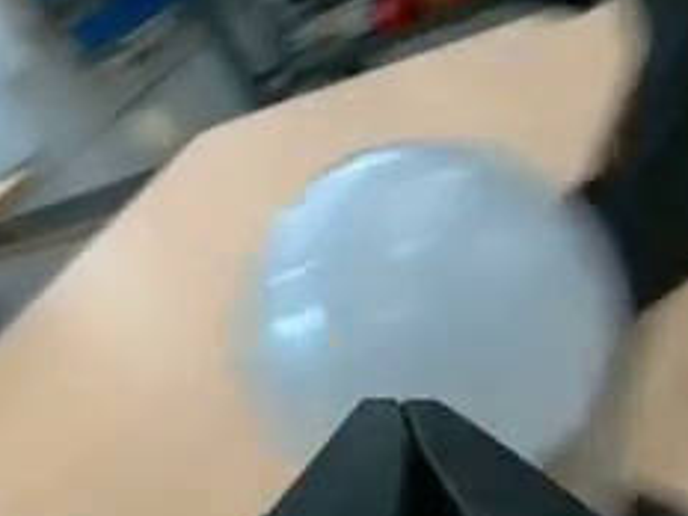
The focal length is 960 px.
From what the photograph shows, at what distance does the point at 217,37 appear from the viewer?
2890 mm

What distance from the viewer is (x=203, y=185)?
120.5 centimetres

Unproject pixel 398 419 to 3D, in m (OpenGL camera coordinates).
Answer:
(0.005, -0.016, -0.097)

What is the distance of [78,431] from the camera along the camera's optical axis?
80.2cm

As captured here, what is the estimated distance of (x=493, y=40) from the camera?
3.669 feet

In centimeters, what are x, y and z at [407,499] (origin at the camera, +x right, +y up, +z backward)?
(0.5, -2.1, -8.2)

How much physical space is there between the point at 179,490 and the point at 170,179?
0.715 metres

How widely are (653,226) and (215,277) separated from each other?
0.795 meters

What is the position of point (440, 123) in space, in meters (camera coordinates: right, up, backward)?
(0.097, 0.137, -0.985)

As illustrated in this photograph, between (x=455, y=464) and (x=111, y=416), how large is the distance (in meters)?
0.744

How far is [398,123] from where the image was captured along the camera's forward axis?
104.5 cm

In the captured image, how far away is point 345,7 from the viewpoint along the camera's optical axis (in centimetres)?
310.7

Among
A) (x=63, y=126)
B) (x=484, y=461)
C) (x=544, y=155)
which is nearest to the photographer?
(x=484, y=461)

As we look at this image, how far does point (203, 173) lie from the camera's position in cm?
124.3

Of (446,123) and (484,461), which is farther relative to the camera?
(446,123)

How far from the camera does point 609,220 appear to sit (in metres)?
0.162

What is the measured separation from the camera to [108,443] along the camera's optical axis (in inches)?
29.70

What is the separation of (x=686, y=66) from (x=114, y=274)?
0.973 m

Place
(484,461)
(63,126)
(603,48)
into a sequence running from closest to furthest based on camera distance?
1. (484,461)
2. (603,48)
3. (63,126)

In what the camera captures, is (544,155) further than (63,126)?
No

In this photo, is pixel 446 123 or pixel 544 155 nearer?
pixel 544 155

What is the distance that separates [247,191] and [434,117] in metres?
0.234
